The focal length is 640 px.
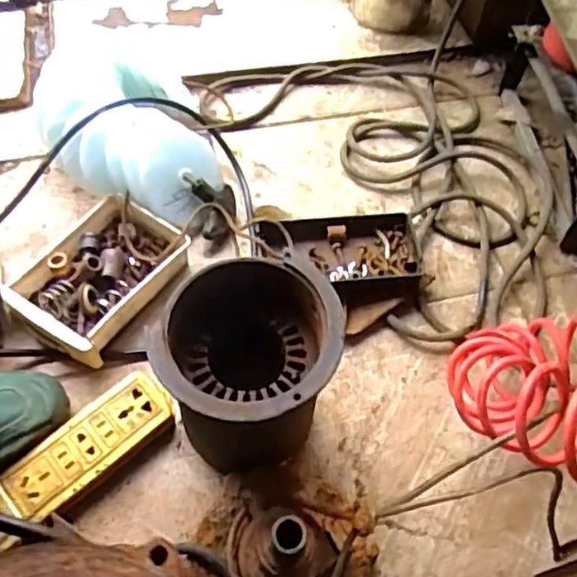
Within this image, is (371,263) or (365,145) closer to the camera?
(371,263)

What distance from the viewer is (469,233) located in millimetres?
782

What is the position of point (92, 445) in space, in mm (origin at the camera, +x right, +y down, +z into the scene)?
(-179, 143, 607)

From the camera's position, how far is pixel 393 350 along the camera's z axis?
700 millimetres

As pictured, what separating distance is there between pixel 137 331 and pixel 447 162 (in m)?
0.44

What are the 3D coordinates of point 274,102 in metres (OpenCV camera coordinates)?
(-0.019, -0.258, 0.877)

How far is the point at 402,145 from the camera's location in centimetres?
83.9

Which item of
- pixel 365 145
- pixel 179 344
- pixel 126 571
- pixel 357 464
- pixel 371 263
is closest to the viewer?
pixel 126 571

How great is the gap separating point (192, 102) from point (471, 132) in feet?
1.27

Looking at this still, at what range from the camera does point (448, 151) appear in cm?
82.6

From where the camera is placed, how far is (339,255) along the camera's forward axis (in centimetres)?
72.9

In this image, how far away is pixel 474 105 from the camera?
0.90 meters

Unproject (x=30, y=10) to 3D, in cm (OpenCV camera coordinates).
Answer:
(-38.2, -41.2, 93.5)

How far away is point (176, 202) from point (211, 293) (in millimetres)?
230

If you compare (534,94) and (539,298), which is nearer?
(539,298)

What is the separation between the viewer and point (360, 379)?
0.68 m

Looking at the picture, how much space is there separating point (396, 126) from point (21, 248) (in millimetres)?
502

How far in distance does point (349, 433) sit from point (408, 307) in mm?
158

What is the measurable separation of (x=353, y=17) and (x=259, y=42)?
161 millimetres

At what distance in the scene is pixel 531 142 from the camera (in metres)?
0.86

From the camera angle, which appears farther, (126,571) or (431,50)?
(431,50)

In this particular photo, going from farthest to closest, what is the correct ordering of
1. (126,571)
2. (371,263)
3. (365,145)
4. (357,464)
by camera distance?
(365,145), (371,263), (357,464), (126,571)

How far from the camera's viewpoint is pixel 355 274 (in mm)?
720
